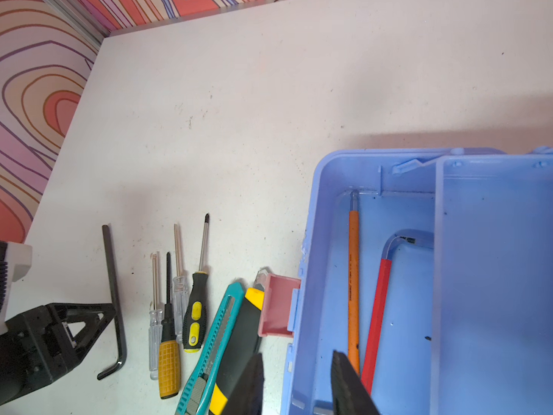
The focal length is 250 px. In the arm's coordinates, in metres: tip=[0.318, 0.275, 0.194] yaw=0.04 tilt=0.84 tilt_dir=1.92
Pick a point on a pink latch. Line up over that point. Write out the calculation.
Pink latch: at (278, 307)
Where the gripper would land: (348, 332)
Gap right in the image ≈ -0.052 m
Gap up in the image ≈ 0.022 m
Image right, in the arm's axes = (cos(yaw), sin(yaw)) = (cos(0.04), sin(0.04)) = (0.999, 0.040)
Image up, in the arm's axes = (-sin(yaw), cos(yaw)) = (-0.040, 0.999)
Move = gap right × image right + gap up × image up = -0.052 × (0.999, 0.040) + 0.022 × (-0.040, 0.999) = (-0.053, 0.020) m
Goal = tip + move = (0.318, 0.275) + (-0.053, 0.020) = (0.265, 0.295) m
Length of the move = √((-0.053)² + 0.020²) = 0.057 m
Lined up before moving (within 0.02 m)? 0.057 ≥ 0.02, so no
